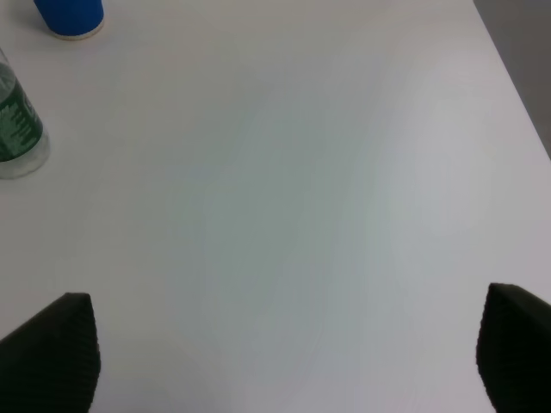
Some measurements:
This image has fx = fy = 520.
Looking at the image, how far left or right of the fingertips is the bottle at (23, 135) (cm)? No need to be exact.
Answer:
19cm left.
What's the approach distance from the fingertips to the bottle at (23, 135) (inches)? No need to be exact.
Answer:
That'd be 11in.
